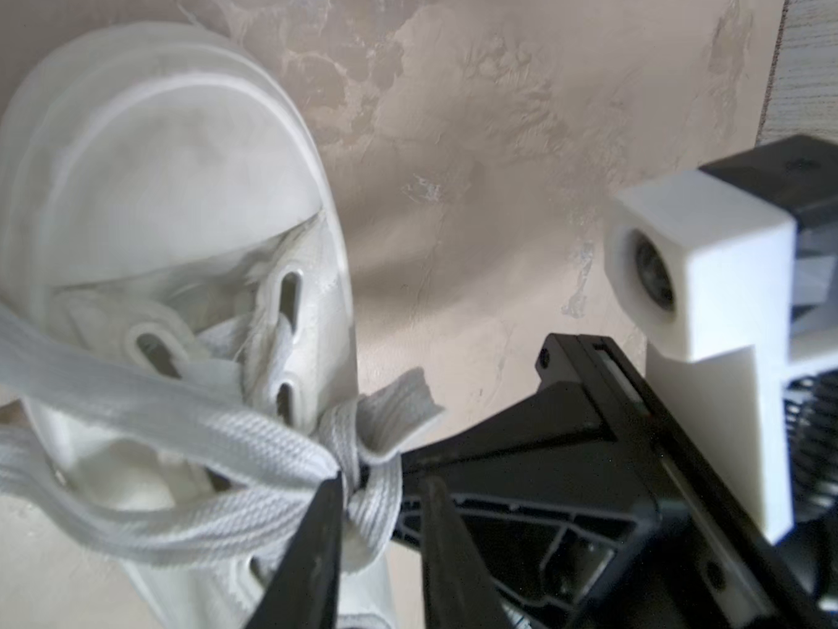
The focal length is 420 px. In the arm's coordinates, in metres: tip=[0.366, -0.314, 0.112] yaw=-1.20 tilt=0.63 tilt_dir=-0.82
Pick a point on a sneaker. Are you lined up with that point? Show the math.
Sneaker: pixel (168, 257)
Where the gripper would land, going straight down: (324, 443)
Error right in the image ≈ -0.031 m
Error up in the image ≈ 0.050 m
Image right, in the arm's axes = (cos(yaw), sin(yaw)) = (cos(-1.20), sin(-1.20)) = (0.362, -0.932)
Image up, in the arm's axes = (-sin(yaw), cos(yaw)) = (0.932, 0.362)
Move = error right × image right + error up × image up = -0.031 × (0.362, -0.932) + 0.050 × (0.932, 0.362) = (0.035, 0.047) m
New position = tip + move = (0.366, -0.314) + (0.035, 0.047) = (0.401, -0.267) m
Distance to move = √(0.035² + 0.047²) = 0.059 m
Lined up (within 0.02 m)? 0.059 ≥ 0.02, so no
